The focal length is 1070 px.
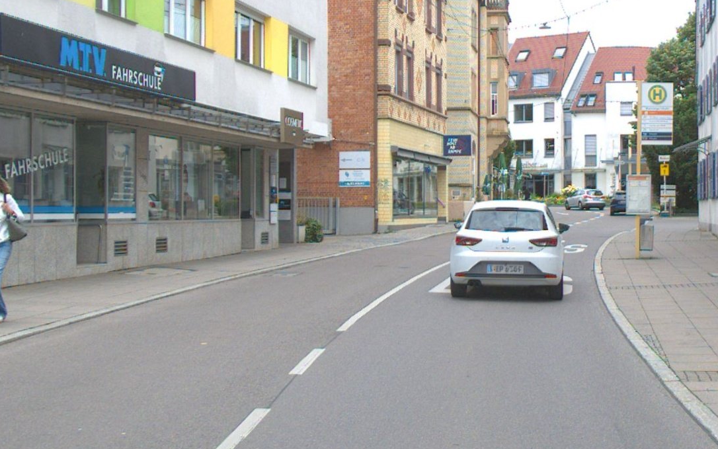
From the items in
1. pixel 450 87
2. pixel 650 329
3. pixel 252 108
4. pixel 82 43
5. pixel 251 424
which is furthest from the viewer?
pixel 450 87

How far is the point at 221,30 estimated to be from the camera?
25.1m

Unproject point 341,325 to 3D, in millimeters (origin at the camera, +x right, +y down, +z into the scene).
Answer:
(-207, 1149, 12918)

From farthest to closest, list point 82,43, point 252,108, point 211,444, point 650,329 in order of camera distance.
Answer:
point 252,108, point 82,43, point 650,329, point 211,444

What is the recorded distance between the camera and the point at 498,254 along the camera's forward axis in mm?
15234

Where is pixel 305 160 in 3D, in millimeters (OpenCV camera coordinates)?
(-2009, -2318, 40609)

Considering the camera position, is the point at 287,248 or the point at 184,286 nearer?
the point at 184,286

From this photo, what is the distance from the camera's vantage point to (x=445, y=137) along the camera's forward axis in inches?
1889

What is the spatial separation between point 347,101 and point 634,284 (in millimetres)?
23449

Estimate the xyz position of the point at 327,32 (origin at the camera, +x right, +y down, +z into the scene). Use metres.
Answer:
(-0.95, -5.61, 32.89)

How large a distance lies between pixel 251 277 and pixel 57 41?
5.90 m

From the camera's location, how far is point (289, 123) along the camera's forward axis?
26252mm

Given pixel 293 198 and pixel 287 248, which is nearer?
pixel 287 248

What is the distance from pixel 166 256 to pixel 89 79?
5724 mm

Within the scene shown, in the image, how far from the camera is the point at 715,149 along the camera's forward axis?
32494mm

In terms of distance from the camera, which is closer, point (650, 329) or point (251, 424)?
point (251, 424)

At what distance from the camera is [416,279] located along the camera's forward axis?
19.2m

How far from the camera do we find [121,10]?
21341 millimetres

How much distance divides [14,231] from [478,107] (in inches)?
1863

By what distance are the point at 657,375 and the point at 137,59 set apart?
12205mm

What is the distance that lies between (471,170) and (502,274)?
40328mm

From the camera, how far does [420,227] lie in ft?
140

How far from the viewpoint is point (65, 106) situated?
1748 cm
